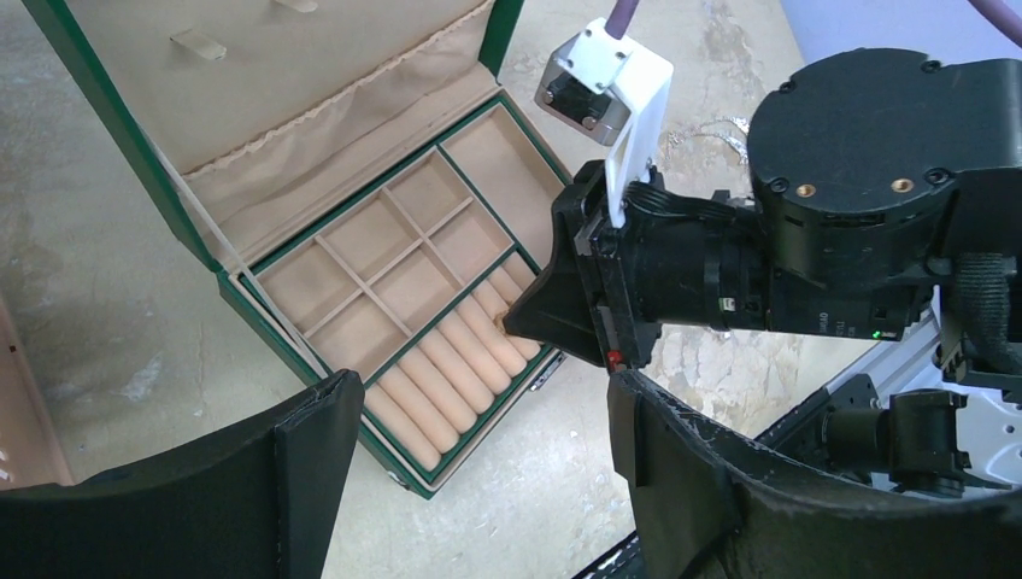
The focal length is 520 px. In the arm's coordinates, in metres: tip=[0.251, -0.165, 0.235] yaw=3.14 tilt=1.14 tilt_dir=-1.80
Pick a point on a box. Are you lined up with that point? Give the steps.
Box: pixel (352, 175)
Spot straight below the gripper: (355, 407)
Offset right in the picture ≈ -0.023 m
Offset up in the picture ≈ 0.132 m
Picture right, in the arm's axes = (cos(yaw), sin(yaw)) = (cos(3.14), sin(3.14)) = (-1.000, 0.002)
Picture up, in the arm's axes = (-sin(yaw), cos(yaw)) = (-0.002, -1.000)
Move = offset right · picture right + offset up · picture up = -0.023 · (-1.000, 0.002) + 0.132 · (-0.002, -1.000) = (0.023, -0.132) m
Goal = tip + move = (0.251, -0.165) + (0.023, -0.132) = (0.274, -0.297) m
Length of the move = √(0.023² + (-0.132)²) = 0.134 m
Lined up (within 0.02 m)? 0.134 ≥ 0.02, so no
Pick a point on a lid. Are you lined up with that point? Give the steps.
Lid: pixel (200, 72)
Spot straight below the gripper: (355, 407)
Offset right in the picture ≈ -0.092 m
Offset up in the picture ≈ 0.114 m
Picture right, in the arm's axes = (cos(yaw), sin(yaw)) = (cos(3.14), sin(3.14)) = (-1.000, 0.002)
Picture up, in the arm's axes = (-sin(yaw), cos(yaw)) = (-0.002, -1.000)
Move = offset right · picture right + offset up · picture up = -0.092 · (-1.000, 0.002) + 0.114 · (-0.002, -1.000) = (0.092, -0.114) m
Goal = tip + move = (0.251, -0.165) + (0.092, -0.114) = (0.343, -0.279) m
Length of the move = √(0.092² + (-0.114)²) = 0.146 m
Lined up (within 0.02 m)? 0.146 ≥ 0.02, so no
